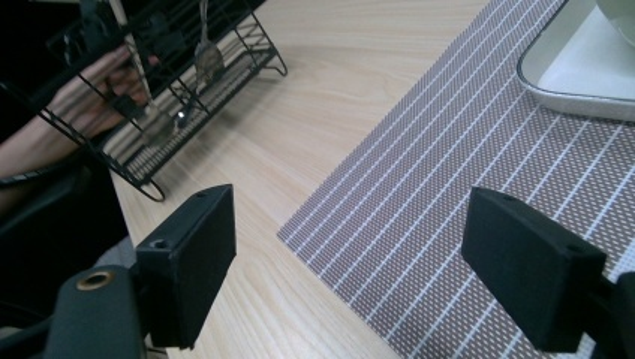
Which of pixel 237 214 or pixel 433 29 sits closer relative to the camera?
pixel 237 214

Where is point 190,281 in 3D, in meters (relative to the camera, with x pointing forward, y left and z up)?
(0.069, 0.027, -0.022)

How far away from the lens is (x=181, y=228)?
72 millimetres

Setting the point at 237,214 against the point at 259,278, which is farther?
the point at 237,214

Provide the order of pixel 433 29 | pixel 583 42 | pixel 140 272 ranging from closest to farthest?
pixel 140 272 → pixel 583 42 → pixel 433 29

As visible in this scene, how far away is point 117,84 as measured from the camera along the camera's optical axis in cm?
42.2

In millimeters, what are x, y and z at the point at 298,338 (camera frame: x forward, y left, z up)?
(165, 9, -81)

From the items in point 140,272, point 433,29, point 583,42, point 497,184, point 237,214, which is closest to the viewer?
point 140,272

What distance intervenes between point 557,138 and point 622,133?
2.4cm

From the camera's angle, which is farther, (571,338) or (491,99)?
(491,99)

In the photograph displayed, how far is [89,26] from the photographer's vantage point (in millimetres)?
419

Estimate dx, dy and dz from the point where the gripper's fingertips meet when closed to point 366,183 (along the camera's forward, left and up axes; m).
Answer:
(0.096, -0.023, 0.004)

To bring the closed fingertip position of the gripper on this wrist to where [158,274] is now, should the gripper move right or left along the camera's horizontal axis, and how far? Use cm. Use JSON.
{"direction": "left", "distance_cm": 4.0}

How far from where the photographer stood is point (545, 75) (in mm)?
187

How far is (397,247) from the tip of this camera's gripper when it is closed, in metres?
0.072

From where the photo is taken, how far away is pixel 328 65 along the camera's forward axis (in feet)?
1.112

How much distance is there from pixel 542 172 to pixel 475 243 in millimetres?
89

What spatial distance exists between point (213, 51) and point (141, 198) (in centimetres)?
18.2

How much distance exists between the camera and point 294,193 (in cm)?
23.7

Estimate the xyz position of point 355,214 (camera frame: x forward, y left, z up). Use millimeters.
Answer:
(197, -23, -21)

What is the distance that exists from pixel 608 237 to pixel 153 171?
1.070ft

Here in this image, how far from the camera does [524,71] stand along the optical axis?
0.179 meters

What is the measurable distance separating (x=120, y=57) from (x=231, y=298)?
0.363m

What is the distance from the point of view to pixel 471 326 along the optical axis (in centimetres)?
13.1

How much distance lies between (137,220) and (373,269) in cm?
26.8

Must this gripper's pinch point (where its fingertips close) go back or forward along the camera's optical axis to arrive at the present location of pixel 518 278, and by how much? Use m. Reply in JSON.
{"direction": "back", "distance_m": 0.037}

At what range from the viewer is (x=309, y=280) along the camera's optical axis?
0.184 meters
